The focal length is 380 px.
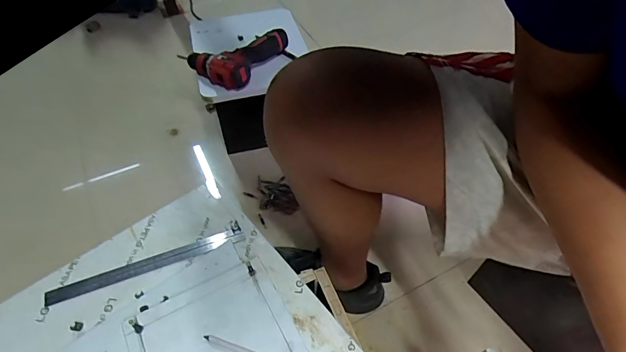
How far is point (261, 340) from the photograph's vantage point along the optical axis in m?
0.498

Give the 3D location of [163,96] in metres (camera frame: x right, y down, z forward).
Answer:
(-0.399, -0.211, 1.021)

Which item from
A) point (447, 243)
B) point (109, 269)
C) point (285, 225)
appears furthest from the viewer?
point (285, 225)

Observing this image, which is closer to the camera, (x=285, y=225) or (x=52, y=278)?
(x=52, y=278)

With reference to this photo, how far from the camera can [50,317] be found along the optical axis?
548 mm

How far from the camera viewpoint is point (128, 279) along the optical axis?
0.579 m

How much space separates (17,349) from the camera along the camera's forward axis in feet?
1.709

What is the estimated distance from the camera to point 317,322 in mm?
555

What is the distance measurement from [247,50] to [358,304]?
1.843ft

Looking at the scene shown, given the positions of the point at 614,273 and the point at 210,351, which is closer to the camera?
the point at 614,273

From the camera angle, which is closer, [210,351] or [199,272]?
[210,351]

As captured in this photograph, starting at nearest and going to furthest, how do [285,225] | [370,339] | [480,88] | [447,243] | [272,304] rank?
[480,88] < [447,243] < [272,304] < [370,339] < [285,225]

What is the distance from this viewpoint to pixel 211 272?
0.569 meters

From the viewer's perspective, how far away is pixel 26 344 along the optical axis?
52.6cm

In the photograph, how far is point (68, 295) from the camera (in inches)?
22.26

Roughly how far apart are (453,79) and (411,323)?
54.7 centimetres

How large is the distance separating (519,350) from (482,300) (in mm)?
104

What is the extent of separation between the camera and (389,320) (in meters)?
0.763

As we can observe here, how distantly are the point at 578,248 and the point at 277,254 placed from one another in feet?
1.377

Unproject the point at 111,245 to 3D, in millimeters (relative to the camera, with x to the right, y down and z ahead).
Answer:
(-322, 110, 612)

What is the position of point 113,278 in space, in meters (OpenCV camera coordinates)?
(-0.302, 0.156, 0.579)

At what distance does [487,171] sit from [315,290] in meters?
0.332

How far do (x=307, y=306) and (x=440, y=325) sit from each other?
1.085 feet
